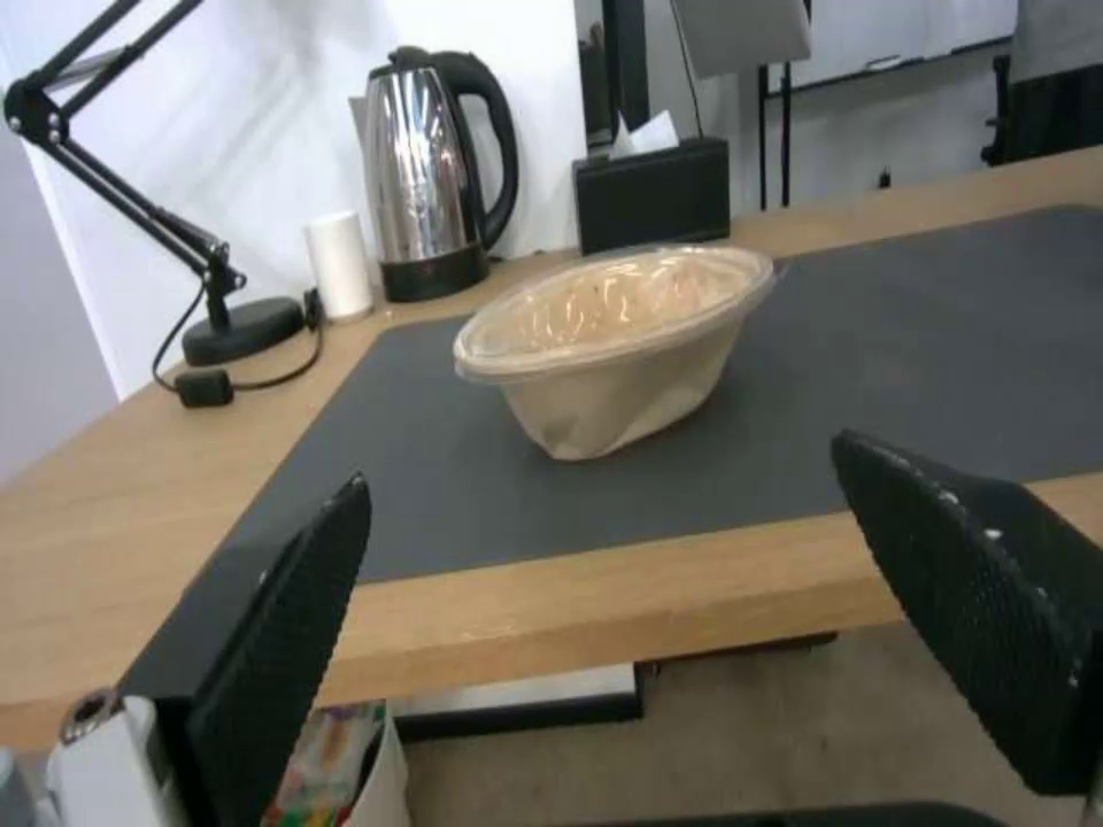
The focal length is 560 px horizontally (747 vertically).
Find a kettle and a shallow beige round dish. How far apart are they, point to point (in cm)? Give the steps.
Kettle: at (434, 225), depth: about 70.9 cm
Shallow beige round dish: at (607, 348), depth: about 27.8 cm
Offset in the image plane: about 23.7 cm
Depth offset = 70.9 - 27.8 = 43.1 cm
Distance = sqrt(offset in the image plane^2 + depth offset^2) = sqrt(23.7^2 + 43.1^2) = 49.2 cm
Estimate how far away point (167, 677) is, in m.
0.073
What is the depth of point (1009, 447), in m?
0.281
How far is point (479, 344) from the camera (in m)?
0.350
